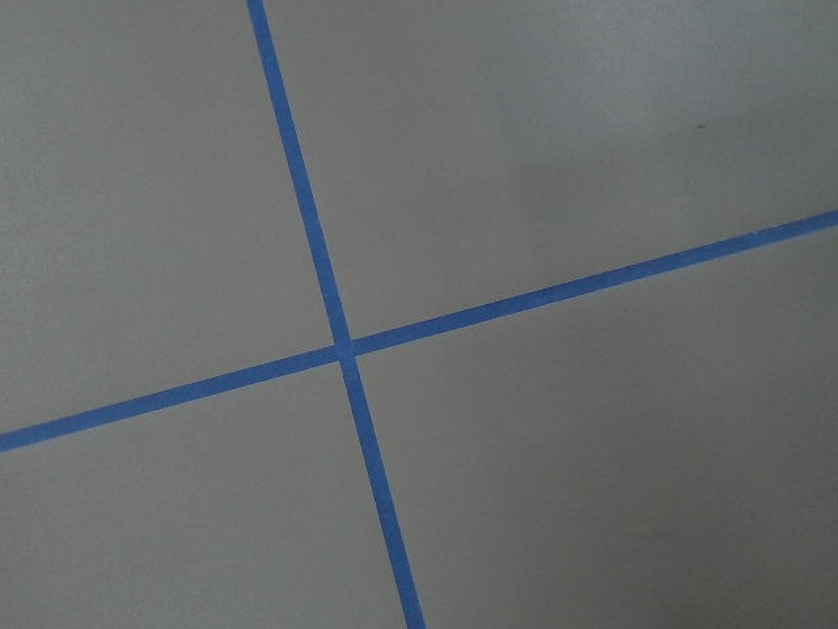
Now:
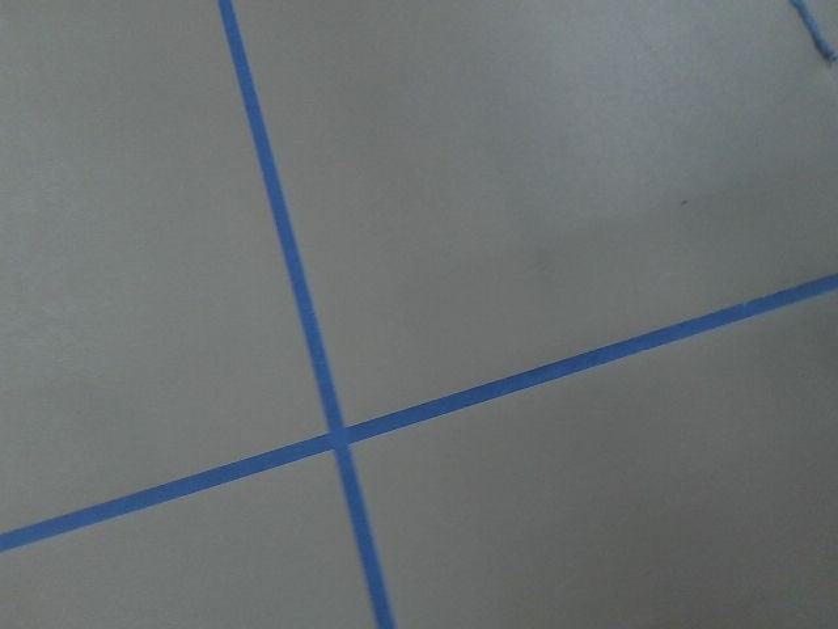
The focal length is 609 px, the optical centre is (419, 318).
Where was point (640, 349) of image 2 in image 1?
[647, 274]
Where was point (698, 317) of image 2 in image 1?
[706, 245]
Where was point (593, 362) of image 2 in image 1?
[600, 285]
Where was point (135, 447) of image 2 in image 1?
[140, 352]
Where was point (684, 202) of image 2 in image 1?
[701, 126]
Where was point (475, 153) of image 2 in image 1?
[492, 64]
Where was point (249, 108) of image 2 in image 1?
[255, 2]
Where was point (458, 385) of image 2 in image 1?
[465, 303]
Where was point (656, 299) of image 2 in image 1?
[666, 225]
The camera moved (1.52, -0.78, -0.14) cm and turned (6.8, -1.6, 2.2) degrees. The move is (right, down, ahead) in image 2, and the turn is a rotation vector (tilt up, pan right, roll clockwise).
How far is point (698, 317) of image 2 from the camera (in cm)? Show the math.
Match in image 1: (706, 245)
Lens distortion: small
With the camera's turn undone = (706, 245) rotated by (-6.8, 1.6, -2.2) degrees = (723, 306)
Shift in x = 723 - 698 = 25 px
Pixels from centre = 723 - 419 = 304 px
Depth = (focal length · move right - pixels from centre · move ahead) / shift = (609 · 1.52 - 304 · (-0.14)) / 25 = (925.68 - (-42.56)) / 25 = 968.24 / 25 = 38.7 cm
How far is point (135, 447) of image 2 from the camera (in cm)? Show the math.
Match in image 1: (140, 352)
Lens distortion: small
With the camera's turn undone = (140, 352) rotated by (-6.8, 1.6, -2.2) degrees = (159, 435)
Shift in x = 159 - 135 = 24 px
Pixels from centre = 159 - 419 = -260 px
Depth = (focal length · move right - pixels from centre · move ahead) / shift = (609 · 1.52 - (-260) · (-0.14)) / 24 = (925.68 - 36.4) / 24 = 889.28 / 24 = 37.1 cm
